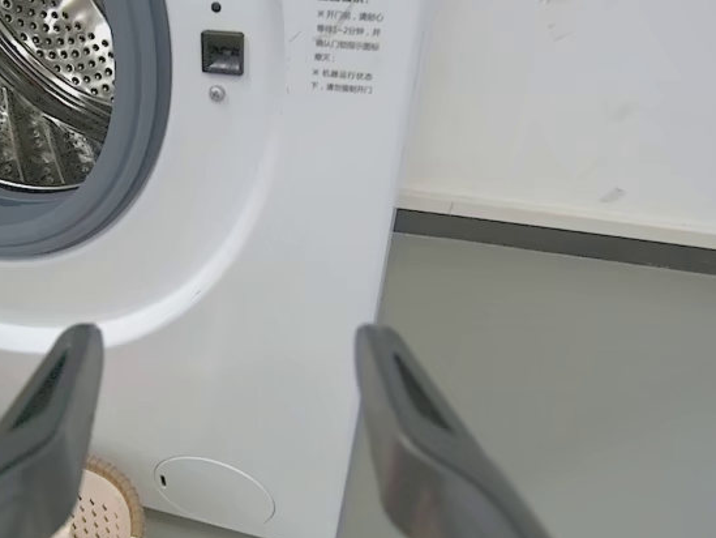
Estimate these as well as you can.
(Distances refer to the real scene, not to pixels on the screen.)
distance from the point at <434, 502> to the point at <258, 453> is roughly 45.0 cm
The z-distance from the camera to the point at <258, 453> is 50.7 cm.
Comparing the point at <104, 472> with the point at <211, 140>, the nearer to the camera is the point at <211, 140>.
